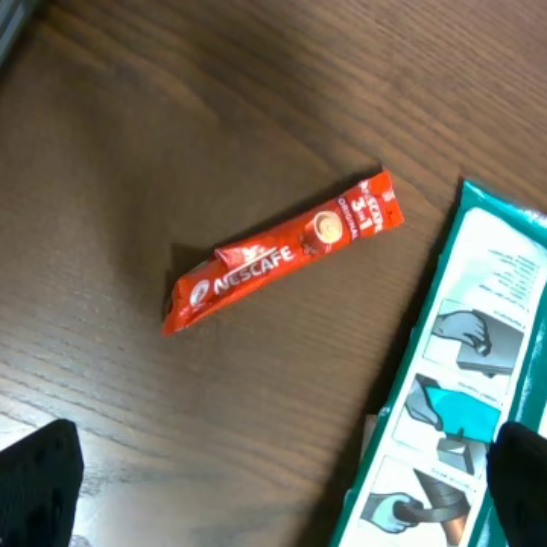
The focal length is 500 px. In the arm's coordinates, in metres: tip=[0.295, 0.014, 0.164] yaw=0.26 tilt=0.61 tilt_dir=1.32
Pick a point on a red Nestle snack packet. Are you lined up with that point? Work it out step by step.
Red Nestle snack packet: at (249, 263)
Where the gripper would land if lowered vertically: (169, 358)
Gap right in the image ≈ 0.039 m
Gap up in the image ≈ 0.051 m
Image right, in the arm's axes = (cos(yaw), sin(yaw)) = (cos(0.26), sin(0.26)) = (0.966, 0.257)
Image up, in the arm's axes = (-sin(yaw), cos(yaw)) = (-0.257, 0.966)
Move = gap right · image right + gap up · image up = 0.039 · (0.966, 0.257) + 0.051 · (-0.257, 0.966) = (0.025, 0.059) m
Target = tip + move = (0.295, 0.014) + (0.025, 0.059) = (0.320, 0.073) m
Distance to move = √(0.025² + 0.059²) = 0.064 m
Lined up (within 0.02 m)? 0.064 ≥ 0.02, so no
